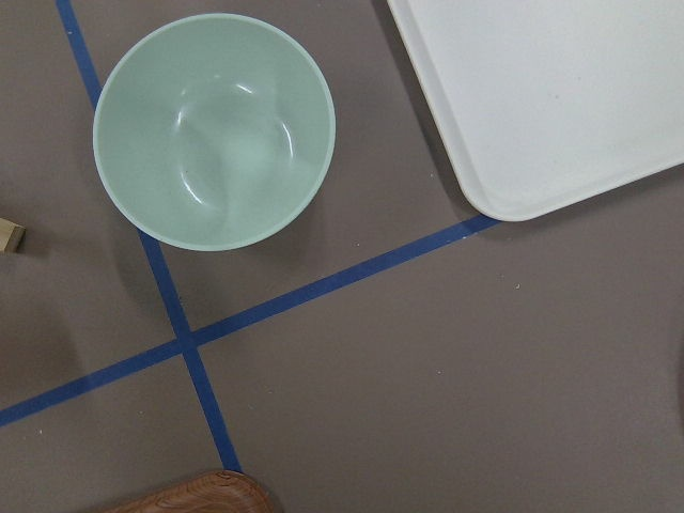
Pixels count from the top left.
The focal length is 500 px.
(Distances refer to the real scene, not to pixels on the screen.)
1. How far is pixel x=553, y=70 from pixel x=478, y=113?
About 0.057 m.
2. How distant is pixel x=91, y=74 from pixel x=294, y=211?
About 0.190 m.
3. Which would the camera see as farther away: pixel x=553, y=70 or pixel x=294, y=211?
Pixel x=553, y=70.
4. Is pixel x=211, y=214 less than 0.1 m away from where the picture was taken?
Nope.
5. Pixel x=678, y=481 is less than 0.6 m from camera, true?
Yep.
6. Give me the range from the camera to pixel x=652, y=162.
About 0.311 m.
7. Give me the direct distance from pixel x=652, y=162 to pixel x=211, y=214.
About 0.279 m.
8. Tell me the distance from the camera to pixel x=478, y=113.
About 0.321 m.
